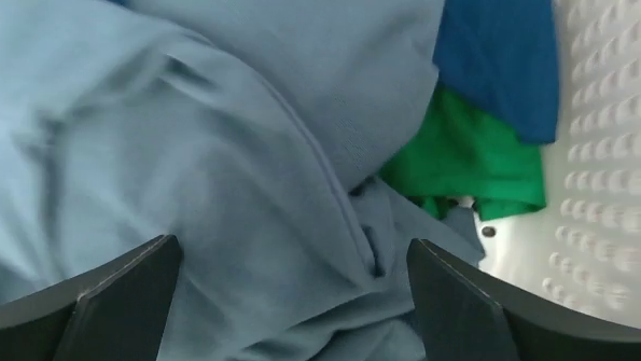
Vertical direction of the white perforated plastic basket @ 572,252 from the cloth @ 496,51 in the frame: down
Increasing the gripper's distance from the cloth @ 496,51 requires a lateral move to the left.
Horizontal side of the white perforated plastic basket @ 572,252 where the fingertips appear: left
